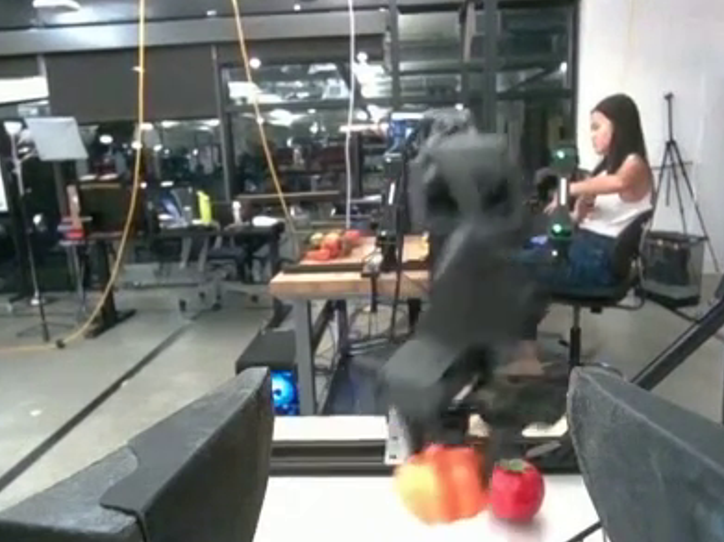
farther from viewpoint the spot at pixel column 102, row 422 vs the spot at pixel column 49, row 21 - the spot at pixel column 49, row 21
the spot at pixel column 60, row 437 ↔ the spot at pixel column 336, row 400 distance - 1.41 metres
the spot at pixel column 99, row 283 distance to camera - 4.87 metres
additional distance the spot at pixel column 650, row 52 beyond the spot at pixel column 336, row 400 - 1.97 metres
the spot at pixel column 60, row 437 depth from viewpoint - 2.91 metres
the spot at pixel column 652, row 443 z distance from camera - 0.08 metres
